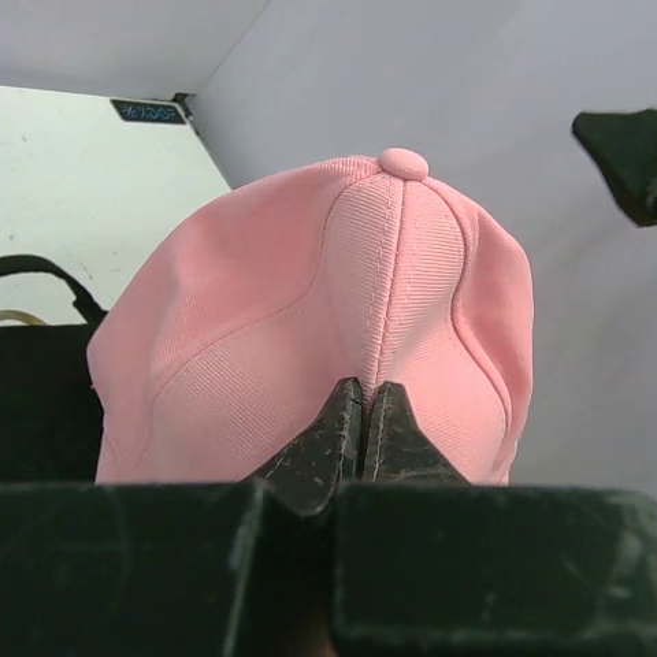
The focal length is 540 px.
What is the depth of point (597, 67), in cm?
59.9
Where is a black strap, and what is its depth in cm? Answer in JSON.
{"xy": [8, 266], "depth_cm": 26.3}
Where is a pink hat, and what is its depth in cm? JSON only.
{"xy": [333, 270], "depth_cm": 15.4}
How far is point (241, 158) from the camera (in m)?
0.825
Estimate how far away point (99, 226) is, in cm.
57.9
